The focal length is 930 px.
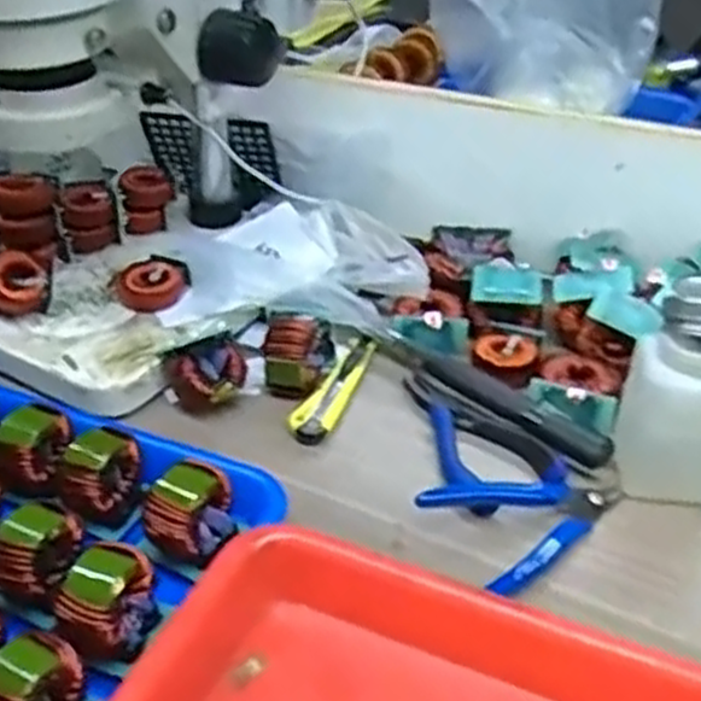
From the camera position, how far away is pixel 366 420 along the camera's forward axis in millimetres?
608

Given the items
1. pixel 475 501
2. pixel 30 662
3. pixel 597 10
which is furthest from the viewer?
pixel 597 10

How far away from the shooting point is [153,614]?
1.466 feet

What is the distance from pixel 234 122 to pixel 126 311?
18.4 centimetres

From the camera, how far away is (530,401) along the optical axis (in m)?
0.586

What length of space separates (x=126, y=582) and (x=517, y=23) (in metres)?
0.664

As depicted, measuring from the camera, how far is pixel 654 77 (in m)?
1.085

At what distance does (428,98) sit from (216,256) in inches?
9.21

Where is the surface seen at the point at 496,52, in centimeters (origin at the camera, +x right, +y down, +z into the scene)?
(13.9, -28.6, 90.8)

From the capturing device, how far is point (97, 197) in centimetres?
71.7

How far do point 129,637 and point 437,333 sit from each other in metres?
0.313

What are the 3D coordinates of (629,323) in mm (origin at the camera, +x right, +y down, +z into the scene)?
(178, -17, 617)

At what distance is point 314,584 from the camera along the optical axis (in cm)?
46.2

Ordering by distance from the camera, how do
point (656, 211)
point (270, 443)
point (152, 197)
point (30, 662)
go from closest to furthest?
point (30, 662) → point (270, 443) → point (656, 211) → point (152, 197)

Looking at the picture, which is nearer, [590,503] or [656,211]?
[590,503]

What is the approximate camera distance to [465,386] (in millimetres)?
609

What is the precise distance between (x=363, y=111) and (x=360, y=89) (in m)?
0.020

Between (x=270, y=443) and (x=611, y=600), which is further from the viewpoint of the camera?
(x=270, y=443)

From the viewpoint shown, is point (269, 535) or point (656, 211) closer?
point (269, 535)

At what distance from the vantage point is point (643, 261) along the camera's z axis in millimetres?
690

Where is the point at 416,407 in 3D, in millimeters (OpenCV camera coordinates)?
(43, 38, 625)

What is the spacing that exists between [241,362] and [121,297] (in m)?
0.123

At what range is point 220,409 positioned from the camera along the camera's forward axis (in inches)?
24.35
